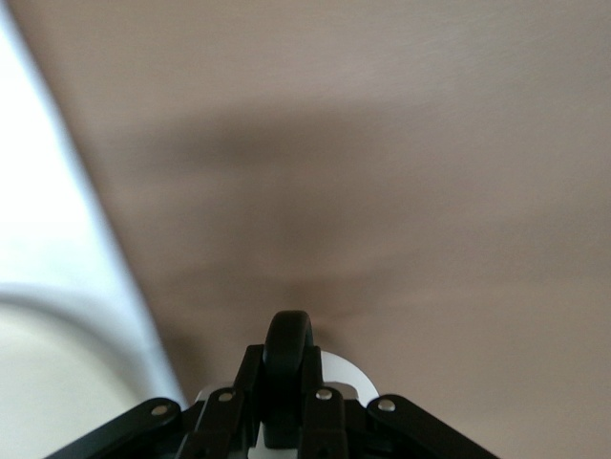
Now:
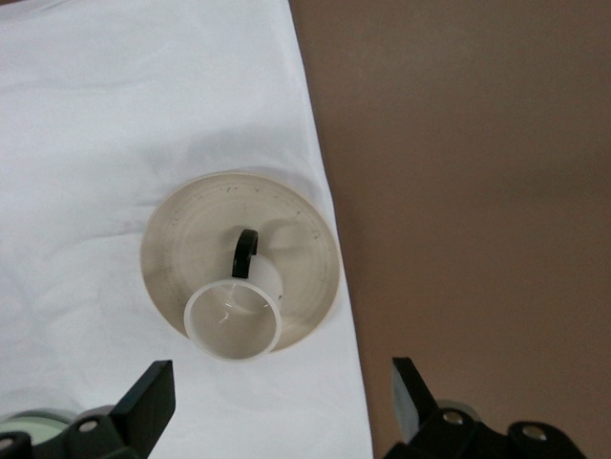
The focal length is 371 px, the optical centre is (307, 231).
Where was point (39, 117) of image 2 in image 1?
out of view
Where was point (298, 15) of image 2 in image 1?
[36, 31]
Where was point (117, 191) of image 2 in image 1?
out of view
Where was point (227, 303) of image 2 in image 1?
out of view
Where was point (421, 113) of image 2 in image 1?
[276, 192]
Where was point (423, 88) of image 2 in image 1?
[273, 150]
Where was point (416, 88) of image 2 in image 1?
[261, 151]
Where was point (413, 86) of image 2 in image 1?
[256, 147]
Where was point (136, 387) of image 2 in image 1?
on the gripper
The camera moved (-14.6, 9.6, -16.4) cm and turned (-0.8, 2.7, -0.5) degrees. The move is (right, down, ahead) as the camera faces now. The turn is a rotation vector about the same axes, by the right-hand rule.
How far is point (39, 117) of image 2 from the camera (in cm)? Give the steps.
Match in image 1: out of view, so can't triangulate
Estimated depth ≈ 39.0 cm
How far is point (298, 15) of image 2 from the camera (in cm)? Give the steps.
Match in image 1: (36, 31)
Lens distortion: small
Without the rotation = (36, 31) rotated by (0.8, -2.7, 0.5) degrees = (8, 14)
Parallax in x = 8 − 298 = -290 px
Pixels from centre = 8 − 307 = -299 px
Depth = (focal length × move right − pixels from centre × move ahead) ÷ parallax = (371 × (-14.6) − (-299) × (-16.4)) ÷ (-290) = (-5416.6 − 4903.6) ÷ (-290) = -10320.2 ÷ (-290) = 35.6 cm
